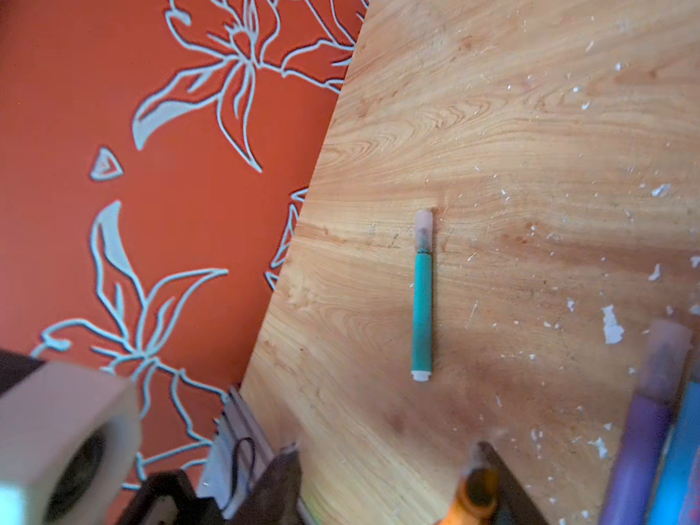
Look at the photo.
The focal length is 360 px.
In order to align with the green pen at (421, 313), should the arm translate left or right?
right
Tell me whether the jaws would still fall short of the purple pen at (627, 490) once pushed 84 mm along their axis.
No.
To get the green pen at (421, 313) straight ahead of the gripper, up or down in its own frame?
down
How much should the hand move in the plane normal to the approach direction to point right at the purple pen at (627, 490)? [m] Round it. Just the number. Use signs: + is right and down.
(0.11, 0.07)
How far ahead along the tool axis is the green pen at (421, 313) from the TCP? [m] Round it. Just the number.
0.18
